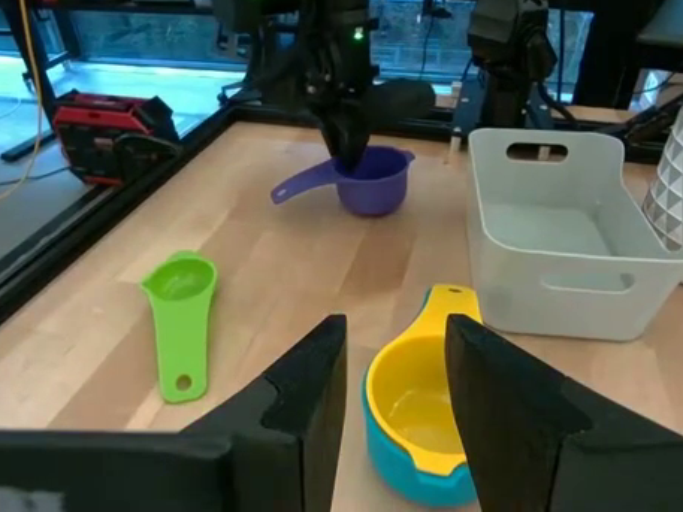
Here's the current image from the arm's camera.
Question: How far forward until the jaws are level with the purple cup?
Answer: Roughly 35.6 centimetres.

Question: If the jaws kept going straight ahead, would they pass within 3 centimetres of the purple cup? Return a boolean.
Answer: False

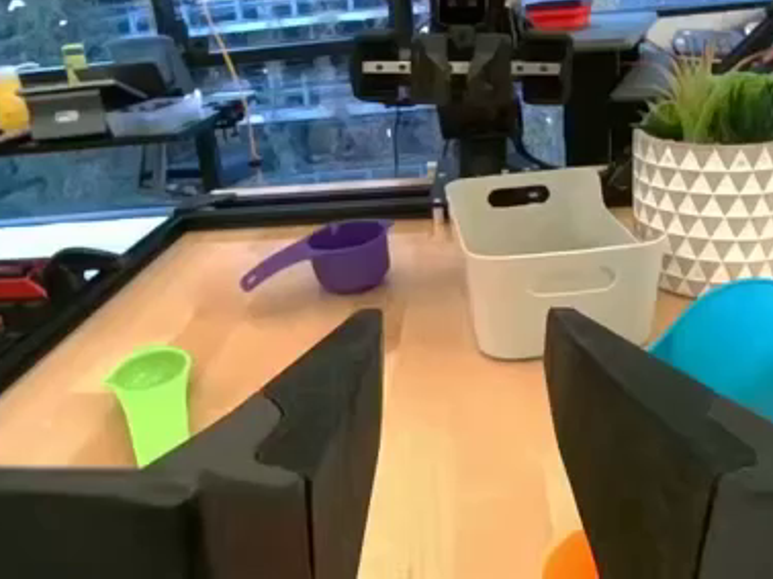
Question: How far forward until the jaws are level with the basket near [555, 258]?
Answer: Roughly 29.4 centimetres.

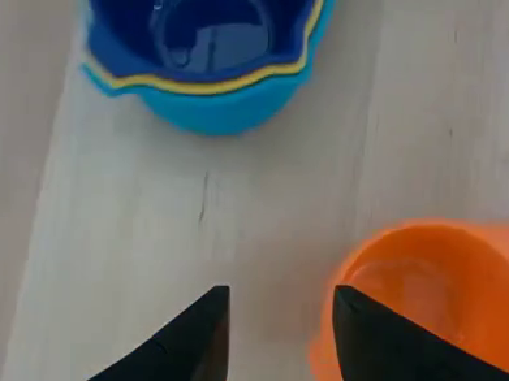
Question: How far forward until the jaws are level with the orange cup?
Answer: Roughly 3.2 centimetres.

